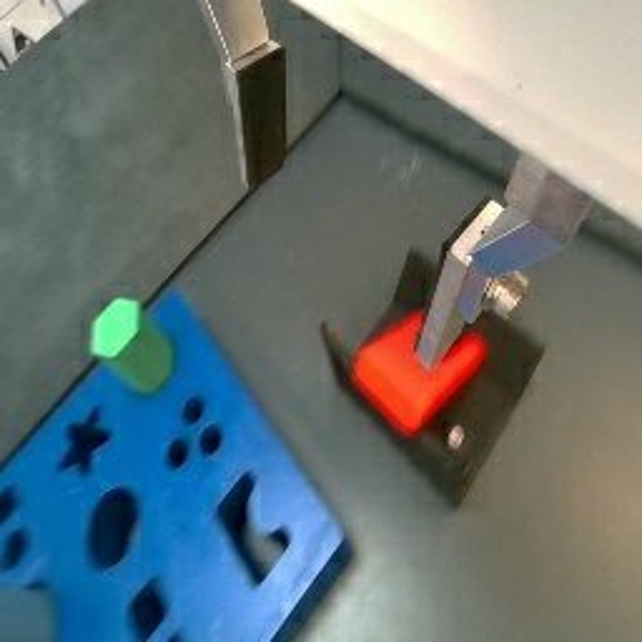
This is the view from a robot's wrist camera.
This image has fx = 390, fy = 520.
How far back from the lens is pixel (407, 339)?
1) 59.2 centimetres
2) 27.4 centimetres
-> 2
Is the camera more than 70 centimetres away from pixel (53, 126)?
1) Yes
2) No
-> 2
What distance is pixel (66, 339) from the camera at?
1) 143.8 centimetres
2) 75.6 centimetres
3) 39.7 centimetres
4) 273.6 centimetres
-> 3
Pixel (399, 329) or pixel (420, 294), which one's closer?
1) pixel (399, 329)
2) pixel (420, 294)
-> 1
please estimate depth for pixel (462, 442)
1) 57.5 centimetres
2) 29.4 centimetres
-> 2
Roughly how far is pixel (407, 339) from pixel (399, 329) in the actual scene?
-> 1.1 centimetres
